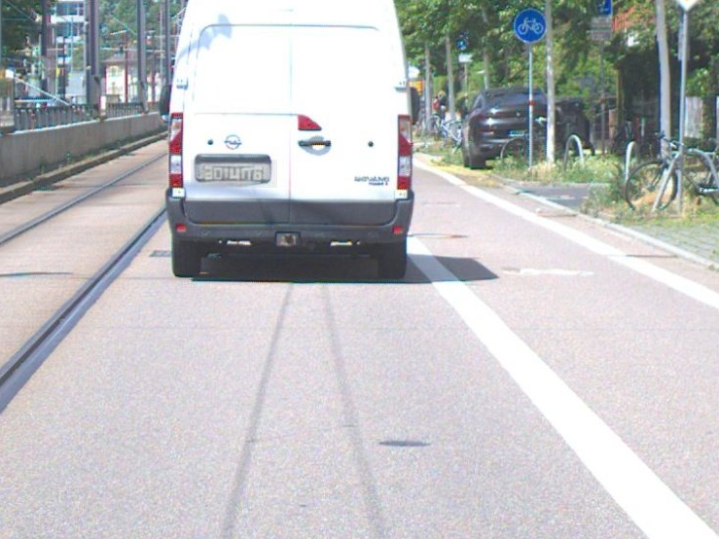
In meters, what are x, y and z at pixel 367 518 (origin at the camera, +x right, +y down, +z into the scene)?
(0.03, 0.91, 12.37)

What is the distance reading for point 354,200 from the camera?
87.2ft

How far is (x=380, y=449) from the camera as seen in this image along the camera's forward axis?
14660 mm

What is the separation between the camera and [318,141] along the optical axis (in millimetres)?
26596

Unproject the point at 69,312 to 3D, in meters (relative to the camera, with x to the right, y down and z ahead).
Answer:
(-2.05, 0.30, 23.49)

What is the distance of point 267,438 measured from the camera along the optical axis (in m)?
15.1

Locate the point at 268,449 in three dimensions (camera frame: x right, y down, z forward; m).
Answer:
(-0.40, 0.78, 14.62)

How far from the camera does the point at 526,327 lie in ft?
73.8

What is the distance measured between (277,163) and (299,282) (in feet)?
3.93

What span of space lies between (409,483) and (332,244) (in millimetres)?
13168

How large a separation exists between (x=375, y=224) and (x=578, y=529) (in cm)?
1463

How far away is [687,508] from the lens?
12759mm

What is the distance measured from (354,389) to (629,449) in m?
3.04

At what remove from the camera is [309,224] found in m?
26.6

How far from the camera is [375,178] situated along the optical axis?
26.6 meters

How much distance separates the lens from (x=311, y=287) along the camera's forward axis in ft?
86.9
